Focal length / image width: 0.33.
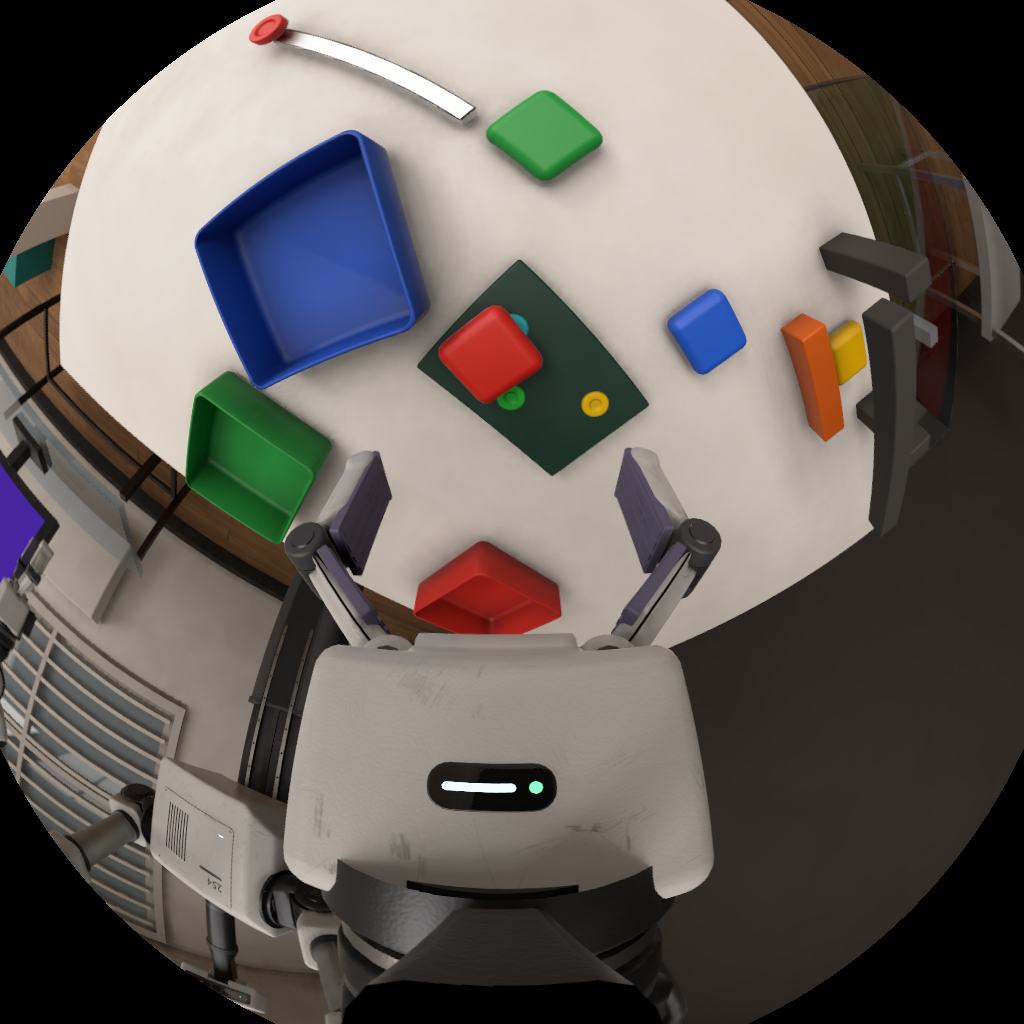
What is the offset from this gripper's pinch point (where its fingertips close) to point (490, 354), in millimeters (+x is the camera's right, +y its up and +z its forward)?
(-9, 78, 55)

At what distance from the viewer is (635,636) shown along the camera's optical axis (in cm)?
7.8

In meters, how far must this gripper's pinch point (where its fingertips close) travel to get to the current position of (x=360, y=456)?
0.056

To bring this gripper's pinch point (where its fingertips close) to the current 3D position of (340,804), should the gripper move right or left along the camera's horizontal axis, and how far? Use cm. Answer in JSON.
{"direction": "left", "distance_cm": 2.2}

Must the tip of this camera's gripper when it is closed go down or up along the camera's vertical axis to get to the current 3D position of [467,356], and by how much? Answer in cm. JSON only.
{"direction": "up", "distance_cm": 7.8}

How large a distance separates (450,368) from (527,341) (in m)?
0.051

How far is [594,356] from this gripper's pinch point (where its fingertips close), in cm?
12.7

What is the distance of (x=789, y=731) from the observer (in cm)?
67.7

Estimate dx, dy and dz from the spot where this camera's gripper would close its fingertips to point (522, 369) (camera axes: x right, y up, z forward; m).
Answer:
(0.011, 0.071, 0.062)

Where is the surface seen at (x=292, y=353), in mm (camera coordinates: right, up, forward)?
(-167, 121, 201)

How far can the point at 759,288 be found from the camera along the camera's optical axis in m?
0.165

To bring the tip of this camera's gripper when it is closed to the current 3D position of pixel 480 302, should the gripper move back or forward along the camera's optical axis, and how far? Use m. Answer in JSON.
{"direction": "forward", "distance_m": 0.046}

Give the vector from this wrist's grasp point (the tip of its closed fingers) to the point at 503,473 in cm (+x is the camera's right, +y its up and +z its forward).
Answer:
(-0.3, 1.6, 15.7)

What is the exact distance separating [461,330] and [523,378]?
0.050 metres

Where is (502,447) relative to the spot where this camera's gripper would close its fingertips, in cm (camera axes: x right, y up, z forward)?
(-0.4, 3.6, 13.8)

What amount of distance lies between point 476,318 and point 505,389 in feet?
0.163

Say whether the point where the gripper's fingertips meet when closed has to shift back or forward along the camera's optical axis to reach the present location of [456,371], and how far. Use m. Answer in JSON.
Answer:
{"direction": "forward", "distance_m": 0.063}

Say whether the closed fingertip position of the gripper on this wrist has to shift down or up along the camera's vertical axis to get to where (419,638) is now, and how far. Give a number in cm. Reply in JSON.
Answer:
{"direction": "down", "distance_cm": 4.2}

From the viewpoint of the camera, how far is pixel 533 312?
0.187m

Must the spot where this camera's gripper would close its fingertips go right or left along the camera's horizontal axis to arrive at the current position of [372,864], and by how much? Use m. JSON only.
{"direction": "left", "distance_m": 0.016}
